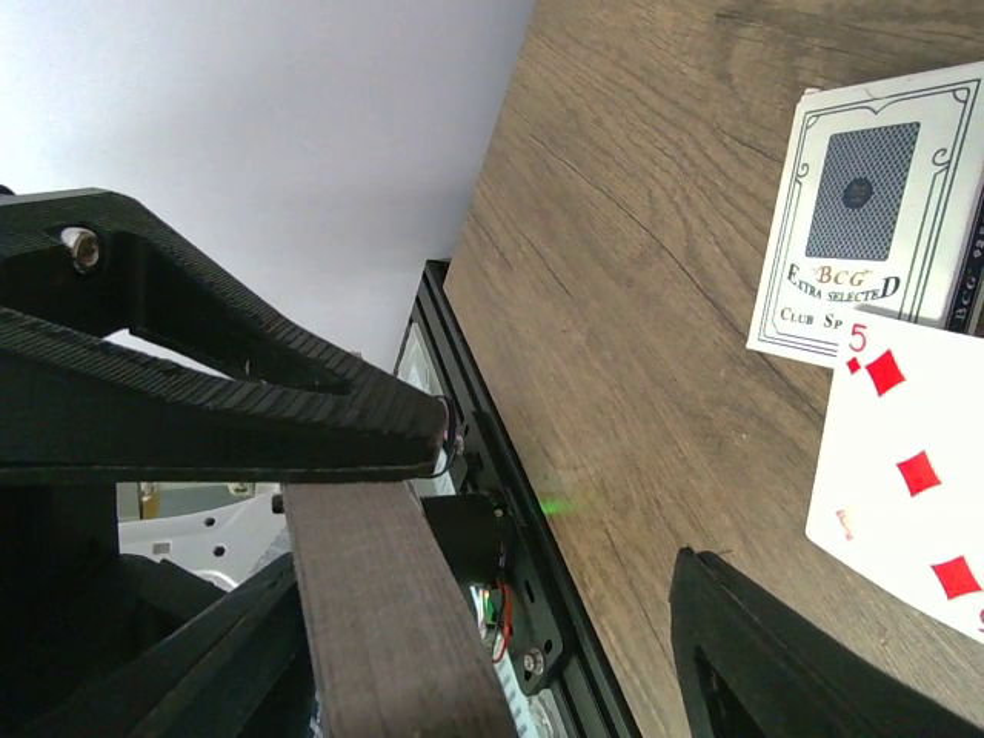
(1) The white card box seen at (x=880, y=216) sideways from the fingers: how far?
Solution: About 11.6 cm to the right, I think.
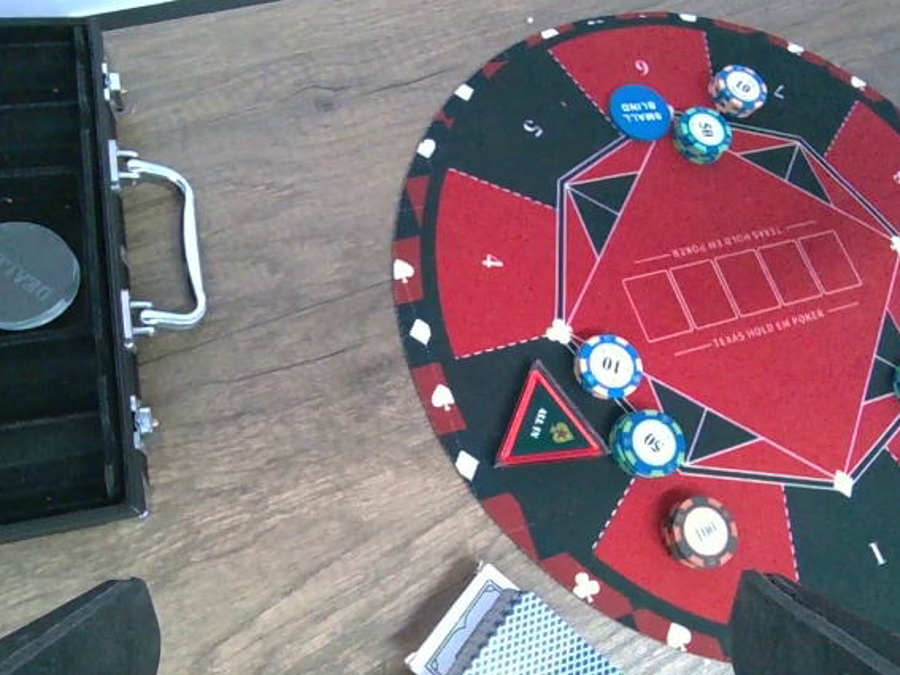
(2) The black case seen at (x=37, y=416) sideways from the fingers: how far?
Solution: About 20.6 cm to the left, I think.
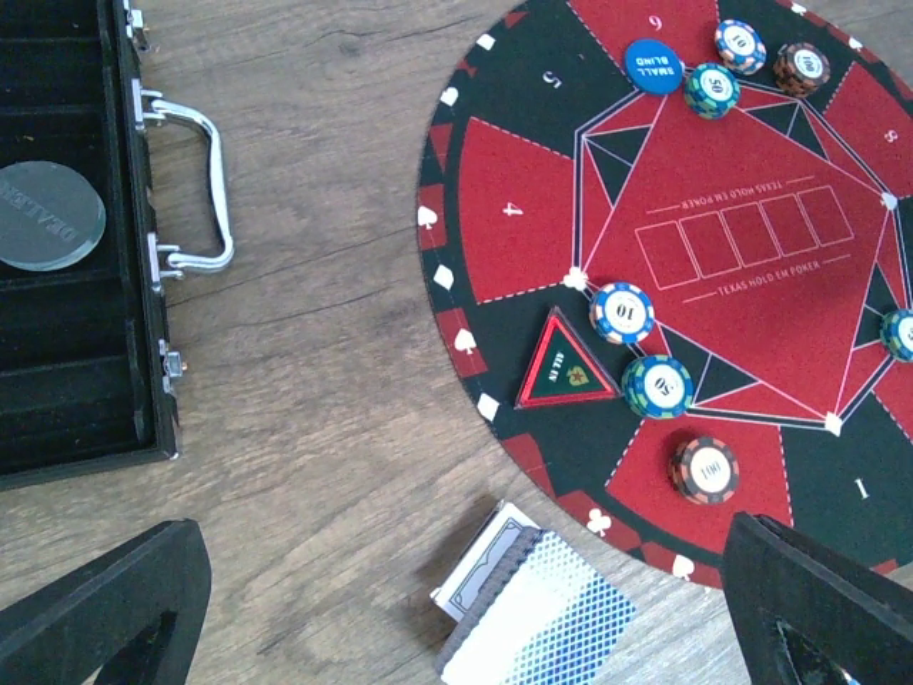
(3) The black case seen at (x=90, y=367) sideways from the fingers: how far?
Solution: About 18.7 cm to the left, I think.
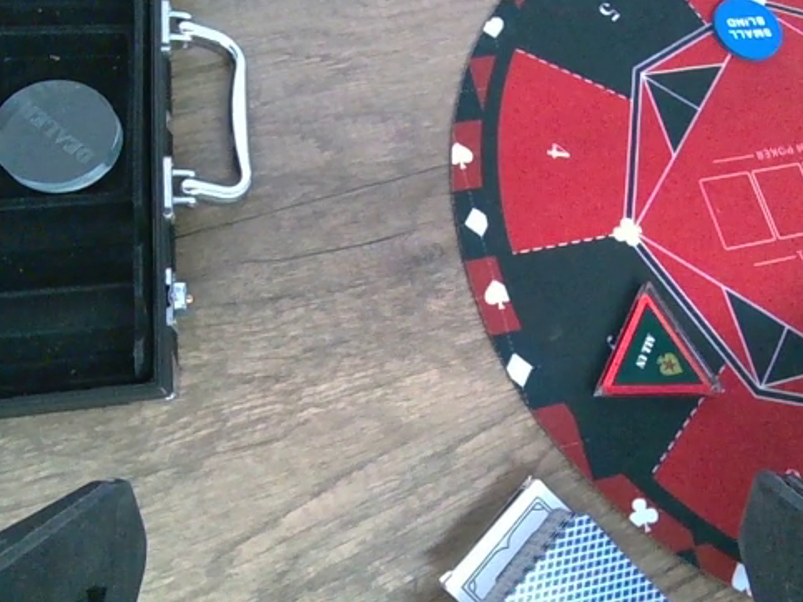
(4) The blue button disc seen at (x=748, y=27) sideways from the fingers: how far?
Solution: About 20.8 cm to the right, I think.
